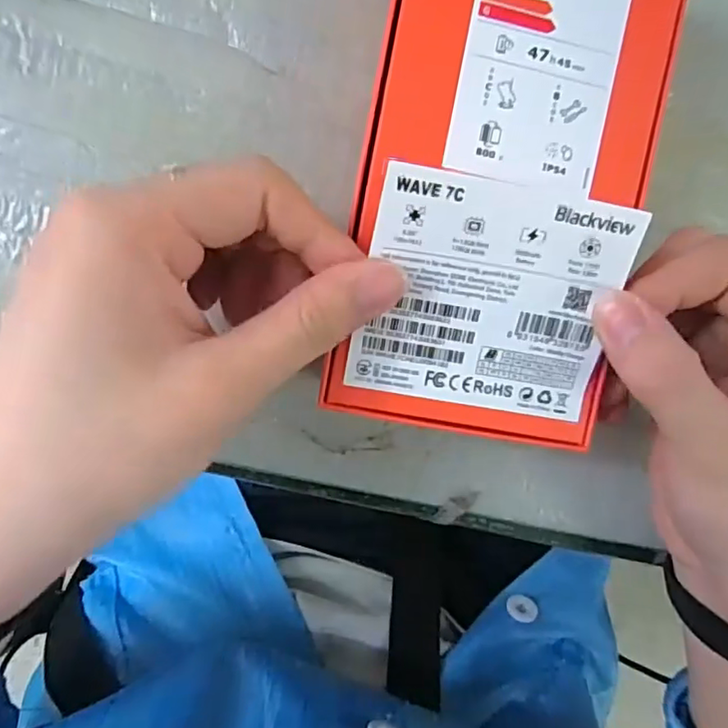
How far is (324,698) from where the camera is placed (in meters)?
0.27

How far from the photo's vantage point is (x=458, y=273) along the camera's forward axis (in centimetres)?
17.3

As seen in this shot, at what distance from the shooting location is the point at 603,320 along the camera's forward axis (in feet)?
0.57

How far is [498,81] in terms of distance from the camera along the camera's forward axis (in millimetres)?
175

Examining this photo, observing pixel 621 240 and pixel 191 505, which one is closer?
pixel 621 240

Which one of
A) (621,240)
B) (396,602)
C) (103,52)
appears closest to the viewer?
(621,240)

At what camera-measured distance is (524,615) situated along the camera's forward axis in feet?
1.24

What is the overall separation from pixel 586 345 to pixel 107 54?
20.3cm

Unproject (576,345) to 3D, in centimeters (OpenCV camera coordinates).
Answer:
(6.8, -0.6, 18.3)

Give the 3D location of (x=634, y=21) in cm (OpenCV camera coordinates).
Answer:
(8.5, -10.7, 17.5)

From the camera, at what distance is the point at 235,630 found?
34.4 cm

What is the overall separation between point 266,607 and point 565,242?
10.99 inches

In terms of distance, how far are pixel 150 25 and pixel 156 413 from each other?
0.16 metres

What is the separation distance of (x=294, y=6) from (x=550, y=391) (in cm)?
17.4

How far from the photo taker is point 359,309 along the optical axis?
165 mm

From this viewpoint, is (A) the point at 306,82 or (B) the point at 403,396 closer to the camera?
(B) the point at 403,396

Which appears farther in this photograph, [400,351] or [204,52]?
[204,52]

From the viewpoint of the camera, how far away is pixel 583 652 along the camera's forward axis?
418 mm

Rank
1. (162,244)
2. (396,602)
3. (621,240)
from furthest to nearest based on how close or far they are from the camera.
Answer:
(396,602), (621,240), (162,244)

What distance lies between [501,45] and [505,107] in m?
0.02

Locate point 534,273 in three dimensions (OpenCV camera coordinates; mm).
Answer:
(52, -27, 174)

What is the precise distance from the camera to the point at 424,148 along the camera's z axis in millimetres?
177

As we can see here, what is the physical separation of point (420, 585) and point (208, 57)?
308mm
